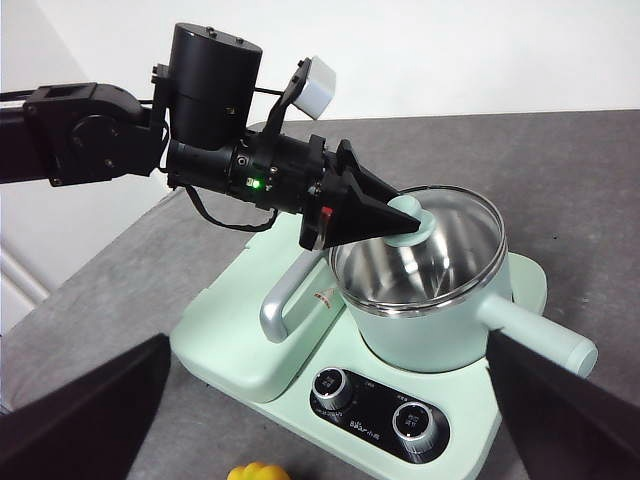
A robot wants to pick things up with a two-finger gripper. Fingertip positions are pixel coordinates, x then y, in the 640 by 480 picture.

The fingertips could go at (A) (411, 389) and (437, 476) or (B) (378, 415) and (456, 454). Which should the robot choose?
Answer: B

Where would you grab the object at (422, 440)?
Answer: [[380, 429], [458, 431]]

